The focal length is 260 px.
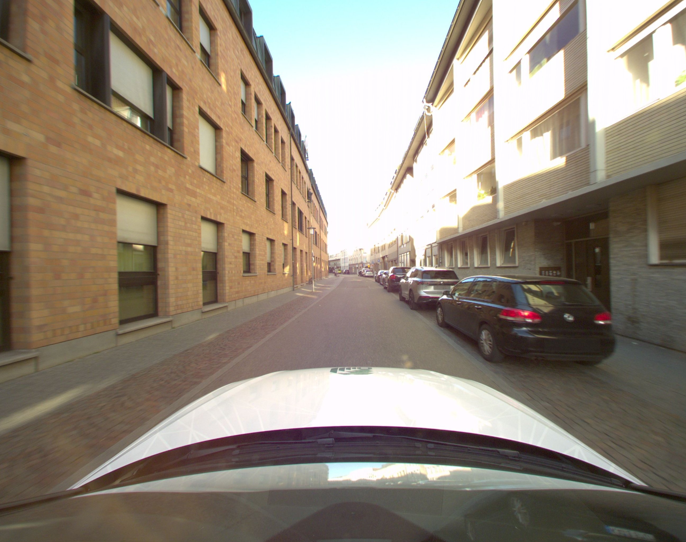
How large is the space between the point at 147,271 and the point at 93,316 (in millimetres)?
2038

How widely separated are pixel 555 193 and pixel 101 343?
1139 centimetres

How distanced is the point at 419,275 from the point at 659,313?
5.62m

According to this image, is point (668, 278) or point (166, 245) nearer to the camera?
point (668, 278)

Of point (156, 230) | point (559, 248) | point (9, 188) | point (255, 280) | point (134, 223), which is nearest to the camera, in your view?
point (9, 188)

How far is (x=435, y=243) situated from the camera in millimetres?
17524

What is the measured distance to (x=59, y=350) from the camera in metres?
4.77

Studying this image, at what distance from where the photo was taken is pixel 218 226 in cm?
1041

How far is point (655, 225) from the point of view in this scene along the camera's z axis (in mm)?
4911

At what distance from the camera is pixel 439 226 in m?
15.9

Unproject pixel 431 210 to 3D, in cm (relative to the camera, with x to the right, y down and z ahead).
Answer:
(635, -426, 1830)

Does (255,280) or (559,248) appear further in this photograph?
(255,280)

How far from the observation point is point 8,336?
4.39 metres

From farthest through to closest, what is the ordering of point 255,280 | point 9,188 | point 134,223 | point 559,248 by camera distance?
point 255,280
point 559,248
point 134,223
point 9,188

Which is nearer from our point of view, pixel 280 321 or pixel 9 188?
pixel 9 188

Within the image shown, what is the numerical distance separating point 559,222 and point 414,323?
585 cm

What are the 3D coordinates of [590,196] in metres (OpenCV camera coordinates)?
(5.65, -1.67, 5.73)

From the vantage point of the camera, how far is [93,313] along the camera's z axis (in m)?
5.37

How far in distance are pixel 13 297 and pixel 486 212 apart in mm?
13305

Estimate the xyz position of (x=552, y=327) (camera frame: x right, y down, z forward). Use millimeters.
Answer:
(3089, 817, 3732)

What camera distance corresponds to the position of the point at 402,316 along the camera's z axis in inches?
320

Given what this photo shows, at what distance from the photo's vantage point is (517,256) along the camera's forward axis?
29.9 feet

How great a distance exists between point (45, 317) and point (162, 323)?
266 centimetres
